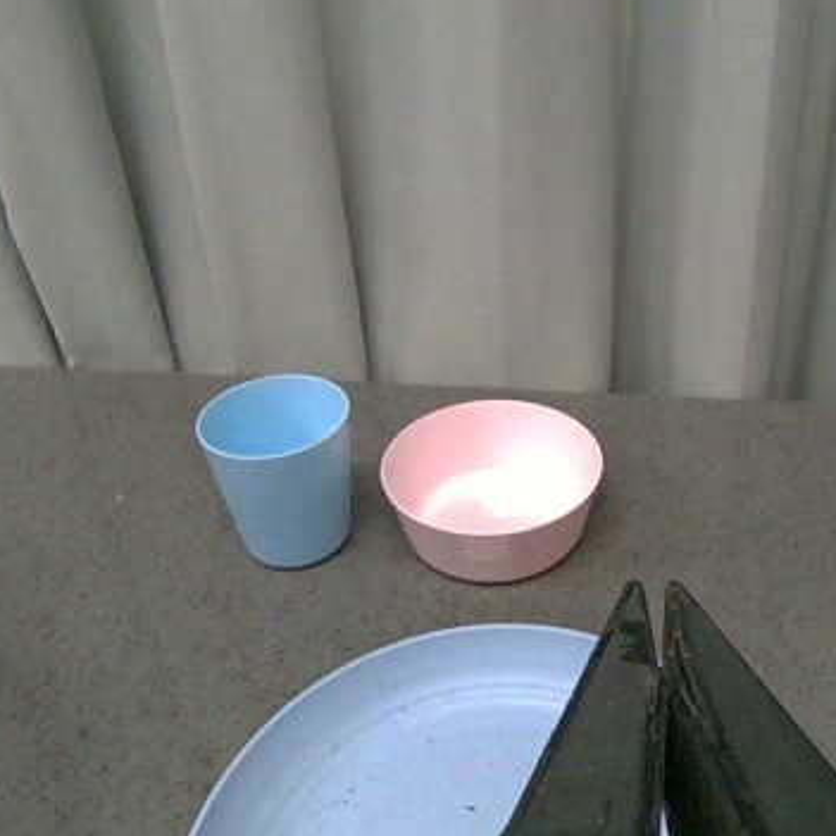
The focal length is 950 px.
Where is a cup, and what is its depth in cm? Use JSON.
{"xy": [298, 422], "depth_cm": 53.3}
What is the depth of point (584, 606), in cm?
48.9
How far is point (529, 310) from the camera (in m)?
0.629
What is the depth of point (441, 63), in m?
0.546
